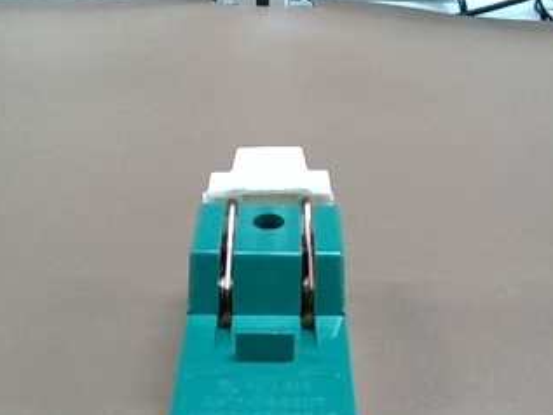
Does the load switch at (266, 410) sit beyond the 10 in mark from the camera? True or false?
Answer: false
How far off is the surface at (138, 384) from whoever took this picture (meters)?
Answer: The surface at (138, 384) sits about 0.196 m away.
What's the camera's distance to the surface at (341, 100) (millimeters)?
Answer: That's 396 mm.
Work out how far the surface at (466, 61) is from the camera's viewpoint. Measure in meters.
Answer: About 0.463 m.
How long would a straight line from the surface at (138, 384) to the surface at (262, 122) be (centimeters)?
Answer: About 19.8 cm apart.
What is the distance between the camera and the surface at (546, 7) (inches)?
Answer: It's roughly 24.6 in from the lens.
